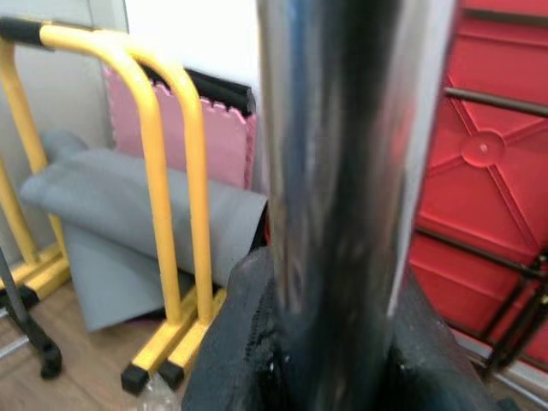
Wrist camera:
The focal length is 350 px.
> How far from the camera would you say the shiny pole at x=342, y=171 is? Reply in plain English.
Roughly 52 millimeters from the viewpoint.
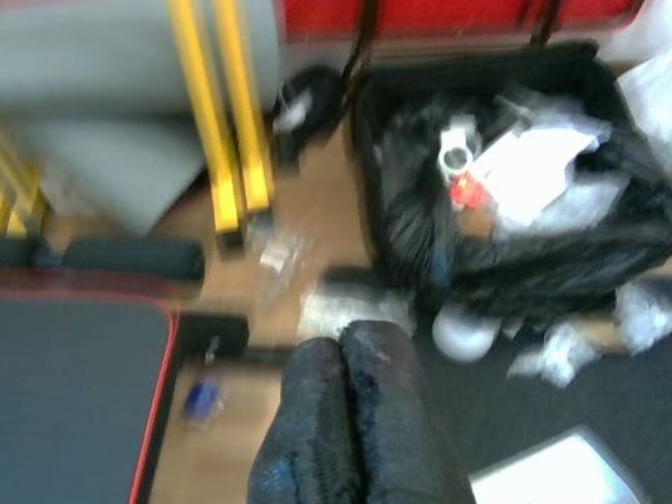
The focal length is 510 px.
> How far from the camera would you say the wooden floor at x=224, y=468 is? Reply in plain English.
Roughly 820 millimeters from the viewpoint.
